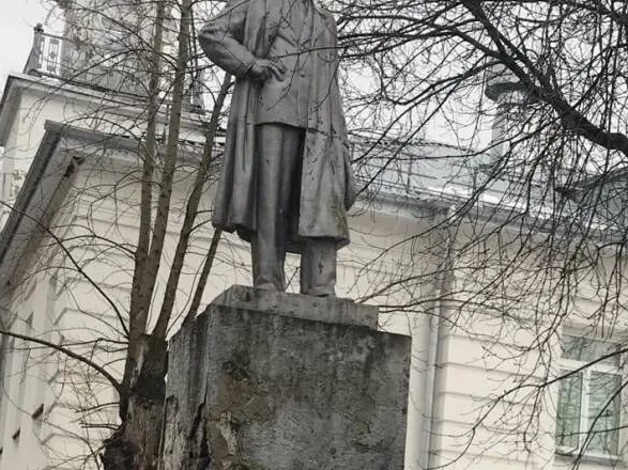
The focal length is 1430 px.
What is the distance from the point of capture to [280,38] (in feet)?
20.7

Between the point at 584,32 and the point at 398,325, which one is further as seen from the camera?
the point at 398,325

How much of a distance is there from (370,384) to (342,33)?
13.6ft

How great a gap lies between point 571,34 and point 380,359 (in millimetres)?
2836

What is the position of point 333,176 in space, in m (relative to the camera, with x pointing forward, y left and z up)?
(6.06, -0.08, 0.25)

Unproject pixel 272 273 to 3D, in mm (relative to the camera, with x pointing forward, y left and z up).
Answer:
(5922, 172, -161)

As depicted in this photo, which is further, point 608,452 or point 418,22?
point 608,452

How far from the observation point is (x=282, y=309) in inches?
223

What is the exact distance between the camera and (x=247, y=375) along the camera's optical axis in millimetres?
5549

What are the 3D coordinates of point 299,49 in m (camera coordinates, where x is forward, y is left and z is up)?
(6.30, 0.07, 0.81)

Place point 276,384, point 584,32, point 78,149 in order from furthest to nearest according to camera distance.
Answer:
point 78,149 → point 584,32 → point 276,384

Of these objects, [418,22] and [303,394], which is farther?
[418,22]

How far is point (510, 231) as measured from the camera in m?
17.1

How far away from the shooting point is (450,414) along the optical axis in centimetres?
1713

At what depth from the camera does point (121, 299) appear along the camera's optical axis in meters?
15.7

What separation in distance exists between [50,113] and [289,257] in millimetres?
6734

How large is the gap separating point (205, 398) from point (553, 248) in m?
4.30

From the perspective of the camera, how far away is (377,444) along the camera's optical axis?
561 centimetres

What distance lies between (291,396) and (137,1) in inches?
274

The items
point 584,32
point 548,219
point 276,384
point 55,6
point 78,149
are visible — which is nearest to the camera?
point 276,384

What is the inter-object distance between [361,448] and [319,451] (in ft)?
0.55

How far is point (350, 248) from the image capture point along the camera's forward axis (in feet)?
56.1

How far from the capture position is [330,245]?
5994 millimetres
